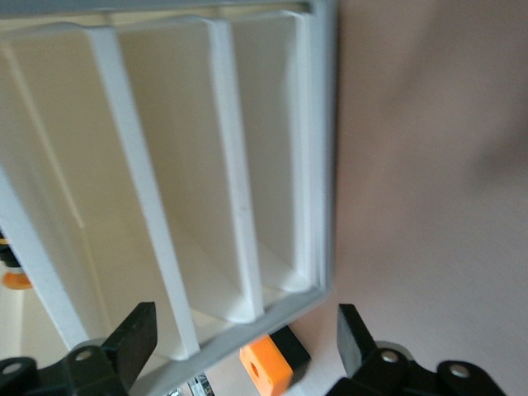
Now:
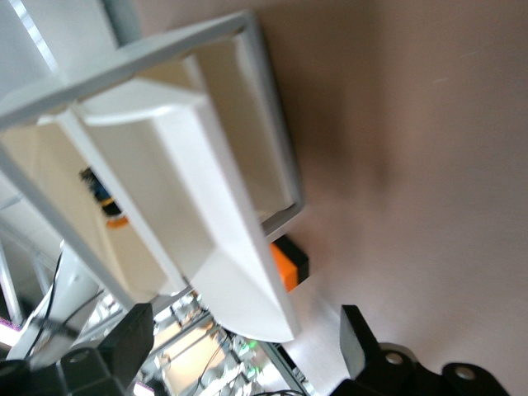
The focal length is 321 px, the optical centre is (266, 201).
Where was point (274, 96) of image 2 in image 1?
[327, 125]
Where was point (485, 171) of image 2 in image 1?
out of view
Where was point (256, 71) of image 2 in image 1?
[313, 79]
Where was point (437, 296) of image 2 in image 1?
out of view
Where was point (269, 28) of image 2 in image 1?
[349, 16]
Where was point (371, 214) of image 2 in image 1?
[467, 341]
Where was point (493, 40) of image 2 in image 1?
out of view
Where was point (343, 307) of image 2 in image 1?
on the gripper
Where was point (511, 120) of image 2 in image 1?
out of view
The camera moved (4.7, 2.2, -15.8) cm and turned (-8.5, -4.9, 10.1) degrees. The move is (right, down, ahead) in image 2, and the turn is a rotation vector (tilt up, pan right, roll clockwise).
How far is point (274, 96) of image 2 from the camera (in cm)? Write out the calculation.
Match in image 1: (327, 125)
Lens distortion: small
With the camera's turn undone = (327, 125) rotated by (8.5, 4.9, -10.1) degrees = (340, 58)
Disparity in x = 340 - 274 = 66 px
Pixels from centre = 340 - 266 = 74 px
Depth = (focal length * move right - pixels from centre * move ahead) / disparity = (321 * 4.7 - 74 * (-15.8)) / 66 = (1508.7 - (-1169.2)) / 66 = 2677.9 / 66 = 40.6 cm
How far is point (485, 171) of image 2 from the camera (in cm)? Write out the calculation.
Match in image 1: out of view, so can't triangulate
Depth by eye ~ 23.3 cm
